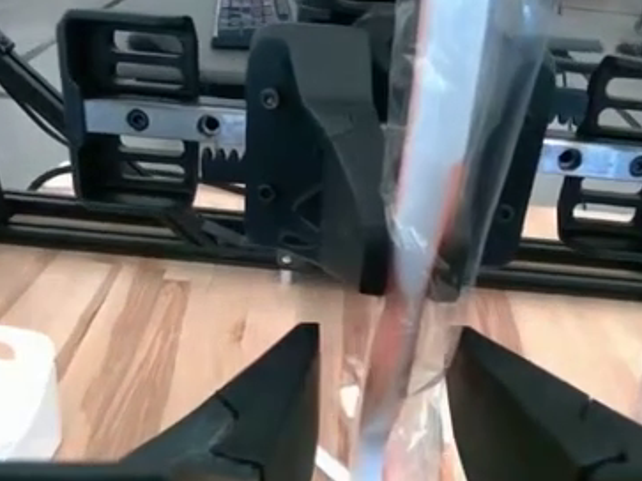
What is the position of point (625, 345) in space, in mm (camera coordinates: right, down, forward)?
(288, 100, 535)

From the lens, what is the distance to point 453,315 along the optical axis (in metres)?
0.095

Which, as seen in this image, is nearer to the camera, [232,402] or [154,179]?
[232,402]

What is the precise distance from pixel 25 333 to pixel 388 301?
36.1cm

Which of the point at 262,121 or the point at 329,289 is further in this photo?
the point at 329,289

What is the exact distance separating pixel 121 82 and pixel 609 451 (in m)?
0.156

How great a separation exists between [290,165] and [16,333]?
0.316 m

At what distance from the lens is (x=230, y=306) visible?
1.763 ft

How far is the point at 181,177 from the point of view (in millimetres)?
182

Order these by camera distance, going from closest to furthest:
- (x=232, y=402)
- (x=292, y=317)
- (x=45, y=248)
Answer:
(x=232, y=402) < (x=292, y=317) < (x=45, y=248)

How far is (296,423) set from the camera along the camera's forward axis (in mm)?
76

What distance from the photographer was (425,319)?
0.094 meters

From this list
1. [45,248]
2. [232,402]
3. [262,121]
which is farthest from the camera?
[45,248]

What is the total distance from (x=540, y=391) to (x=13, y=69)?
531 millimetres

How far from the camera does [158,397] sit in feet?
1.462

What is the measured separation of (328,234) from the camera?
12.3 centimetres

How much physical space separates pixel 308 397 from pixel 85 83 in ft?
0.401

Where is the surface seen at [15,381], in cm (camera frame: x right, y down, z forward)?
(-20.4, 9.4, 38.3)

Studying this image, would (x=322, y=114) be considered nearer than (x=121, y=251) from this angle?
Yes

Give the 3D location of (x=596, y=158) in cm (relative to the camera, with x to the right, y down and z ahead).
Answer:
(7.9, -2.3, 16.3)

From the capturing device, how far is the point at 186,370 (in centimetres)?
47.0

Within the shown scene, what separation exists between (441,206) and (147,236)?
0.542 meters

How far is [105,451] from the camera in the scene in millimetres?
401
